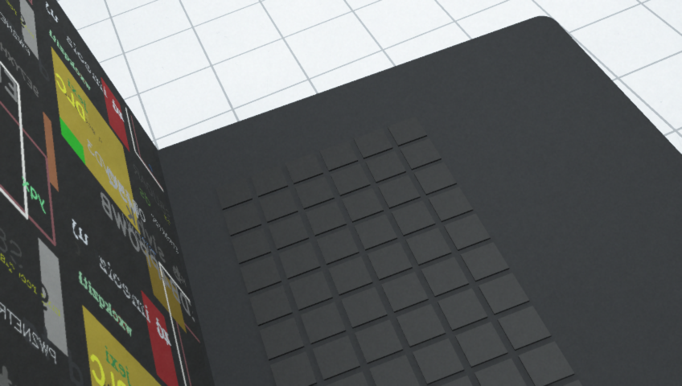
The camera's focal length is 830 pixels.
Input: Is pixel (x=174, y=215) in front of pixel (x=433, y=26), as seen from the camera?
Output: yes
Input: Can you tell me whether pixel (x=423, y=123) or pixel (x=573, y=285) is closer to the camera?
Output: Pretty sure it's pixel (x=573, y=285).
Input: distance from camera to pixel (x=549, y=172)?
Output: Approximately 0.396 meters.
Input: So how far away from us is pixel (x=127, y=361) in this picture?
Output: Depth: 0.256 meters.
